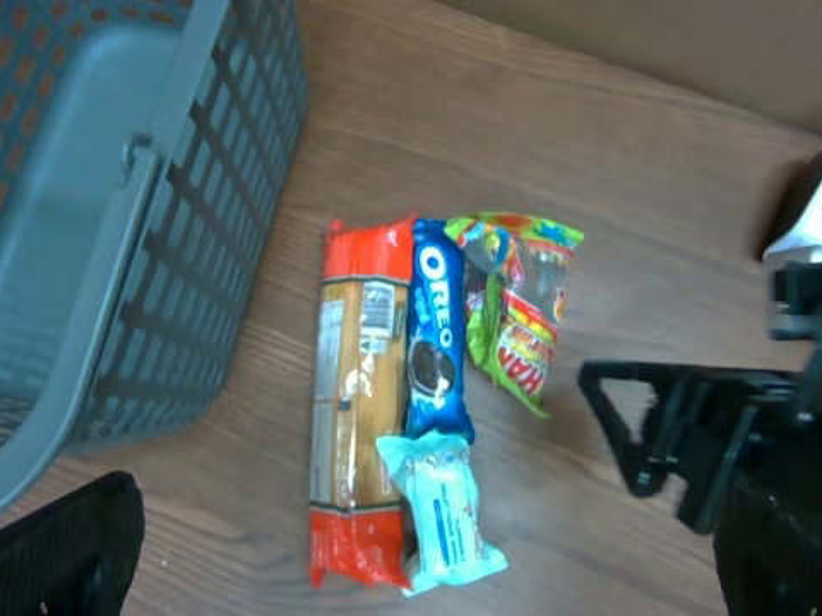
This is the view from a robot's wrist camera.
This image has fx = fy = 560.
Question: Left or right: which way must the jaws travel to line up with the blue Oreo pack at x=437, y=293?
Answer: Right

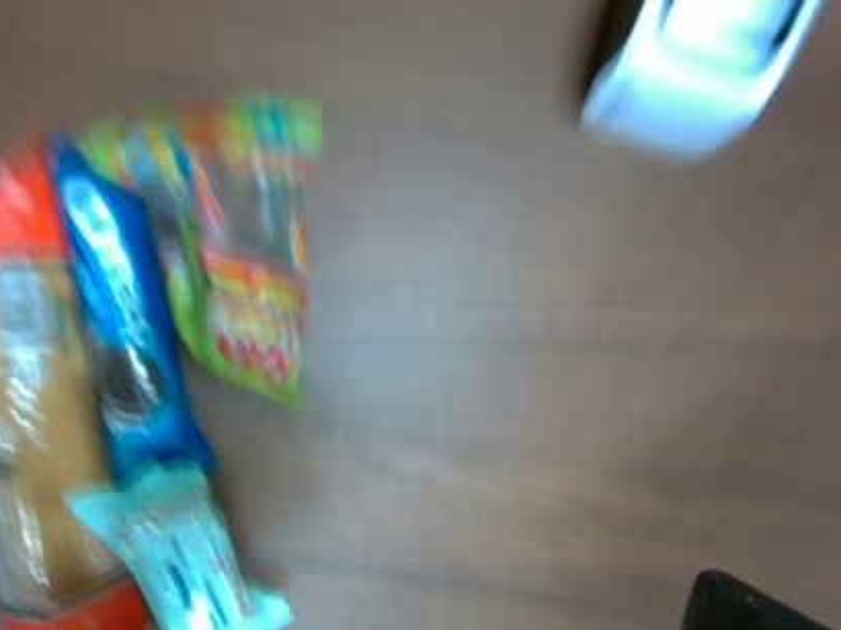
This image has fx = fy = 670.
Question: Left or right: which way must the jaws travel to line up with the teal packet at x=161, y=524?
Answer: Left

